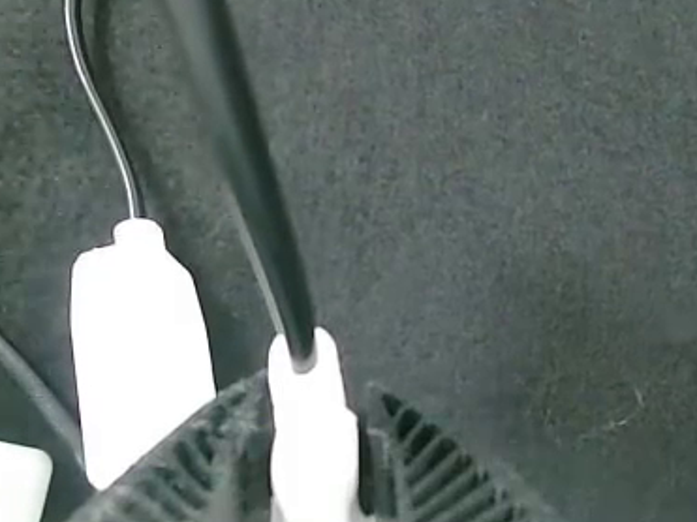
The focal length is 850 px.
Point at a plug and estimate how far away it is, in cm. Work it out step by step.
Position in the image: (312, 496)
Endpoints: (271, 463), (357, 463)
Size in pixels = 357 - 271 = 86 px
Physical size ≈ 1.2 cm
Depth = focal length × physical size / size in pixels = 850 × 1.2 / 86 = 11.9 cm
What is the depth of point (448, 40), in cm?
19.9
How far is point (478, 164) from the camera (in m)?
0.193
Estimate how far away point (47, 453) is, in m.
0.187
